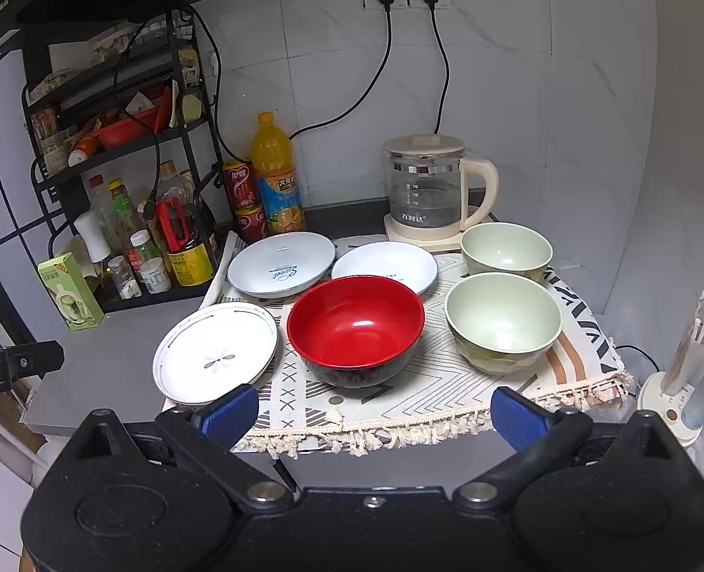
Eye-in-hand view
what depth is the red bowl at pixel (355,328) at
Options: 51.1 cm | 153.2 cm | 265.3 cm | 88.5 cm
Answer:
51.1 cm
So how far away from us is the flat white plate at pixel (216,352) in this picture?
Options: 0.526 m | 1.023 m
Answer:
0.526 m
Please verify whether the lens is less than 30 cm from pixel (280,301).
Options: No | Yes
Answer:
No
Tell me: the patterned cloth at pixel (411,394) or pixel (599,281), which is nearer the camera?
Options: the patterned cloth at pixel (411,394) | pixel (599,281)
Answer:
the patterned cloth at pixel (411,394)
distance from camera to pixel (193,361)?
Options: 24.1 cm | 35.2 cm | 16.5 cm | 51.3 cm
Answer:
51.3 cm
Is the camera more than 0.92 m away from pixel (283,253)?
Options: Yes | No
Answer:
No
